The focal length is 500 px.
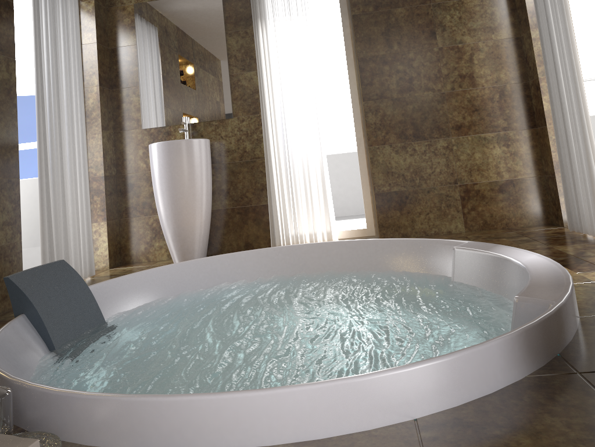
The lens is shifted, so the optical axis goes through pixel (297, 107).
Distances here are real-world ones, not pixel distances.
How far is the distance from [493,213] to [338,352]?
2.76 metres

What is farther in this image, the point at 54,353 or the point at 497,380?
the point at 54,353

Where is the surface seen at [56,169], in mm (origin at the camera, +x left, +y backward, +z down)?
(1551, -3233, 394)

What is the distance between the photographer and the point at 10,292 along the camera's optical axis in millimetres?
1660

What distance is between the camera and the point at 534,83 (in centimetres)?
373

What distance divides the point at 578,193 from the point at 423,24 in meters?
1.66

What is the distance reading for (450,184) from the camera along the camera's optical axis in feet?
12.5

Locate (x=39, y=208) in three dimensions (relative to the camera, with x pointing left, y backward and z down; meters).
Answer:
(1.56, -3.04, 0.61)

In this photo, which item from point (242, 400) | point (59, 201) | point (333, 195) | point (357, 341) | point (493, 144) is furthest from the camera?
point (333, 195)

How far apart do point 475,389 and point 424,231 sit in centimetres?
297

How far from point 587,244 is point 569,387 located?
7.35 ft

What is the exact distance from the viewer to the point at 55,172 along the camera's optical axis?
3.20 meters

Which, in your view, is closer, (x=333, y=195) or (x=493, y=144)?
(x=493, y=144)

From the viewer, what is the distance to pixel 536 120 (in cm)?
378

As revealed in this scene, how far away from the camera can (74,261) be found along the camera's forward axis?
130 inches

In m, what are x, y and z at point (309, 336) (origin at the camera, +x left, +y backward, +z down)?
(-0.04, -1.52, 0.69)

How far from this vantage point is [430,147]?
3.87m

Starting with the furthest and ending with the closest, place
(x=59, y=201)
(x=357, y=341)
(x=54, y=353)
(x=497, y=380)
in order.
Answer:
(x=59, y=201) > (x=54, y=353) > (x=357, y=341) > (x=497, y=380)

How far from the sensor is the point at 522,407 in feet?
2.88

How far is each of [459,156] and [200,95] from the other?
6.91 feet

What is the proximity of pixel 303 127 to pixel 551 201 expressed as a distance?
75.3 inches

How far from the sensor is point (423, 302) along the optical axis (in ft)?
5.75
